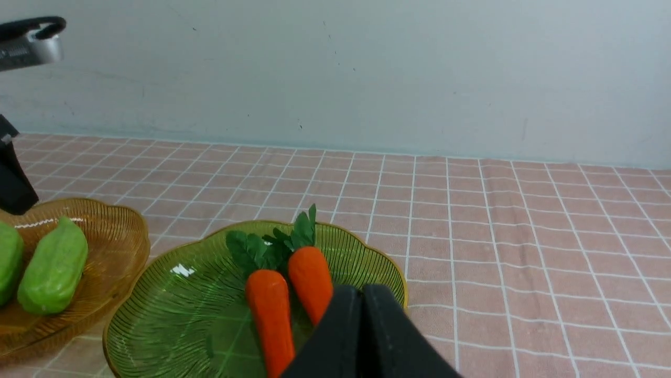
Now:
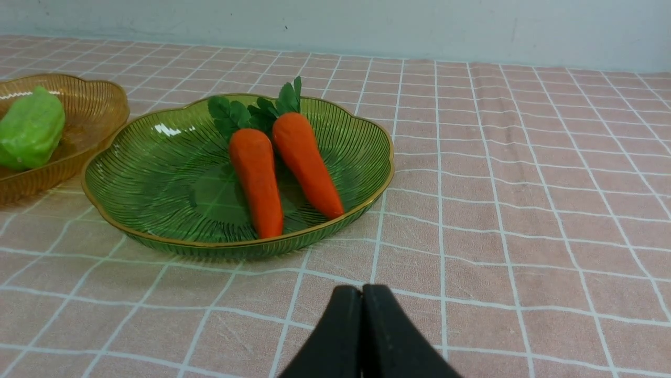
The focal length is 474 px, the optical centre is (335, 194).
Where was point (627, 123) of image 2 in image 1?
[643, 236]
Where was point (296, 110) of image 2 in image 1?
[311, 240]
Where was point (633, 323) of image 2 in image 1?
out of view
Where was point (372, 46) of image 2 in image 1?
[384, 142]
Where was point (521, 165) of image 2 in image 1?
[536, 296]
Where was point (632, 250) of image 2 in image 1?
out of view
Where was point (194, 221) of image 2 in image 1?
[210, 376]
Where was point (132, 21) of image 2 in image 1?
[154, 120]
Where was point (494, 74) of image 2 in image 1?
[506, 176]
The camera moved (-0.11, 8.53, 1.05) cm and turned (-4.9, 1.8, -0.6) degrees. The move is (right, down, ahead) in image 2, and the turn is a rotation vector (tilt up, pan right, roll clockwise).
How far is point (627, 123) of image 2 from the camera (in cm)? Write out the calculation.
Match in image 1: (643, 236)
Lens distortion: small
Corrected for the turn = (643, 236) rotated by (4.9, -1.8, 0.6) degrees = (621, 198)
Disparity in y = 198 - 123 = 75 px
Pixels from centre = 198 - 194 = 4 px
Depth = (focal length * move down - pixels from centre * move ahead) / disparity = (474 * 8.53 - 4 * 1.05) / 75 = (4043.22 - 4.2) / 75 = 4039.02 / 75 = 53.9 cm
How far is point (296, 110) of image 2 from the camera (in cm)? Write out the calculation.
Match in image 1: (311, 240)
Lens distortion: small
Corrected for the turn = (311, 240) rotated by (4.9, -1.8, 0.6) degrees = (296, 199)
Disparity in y = 199 - 110 = 89 px
Pixels from centre = 199 - 194 = 5 px
Depth = (focal length * move down - pixels from centre * move ahead) / disparity = (474 * 8.53 - 5 * 1.05) / 89 = (4043.22 - 5.25) / 89 = 4037.97 / 89 = 45.4 cm
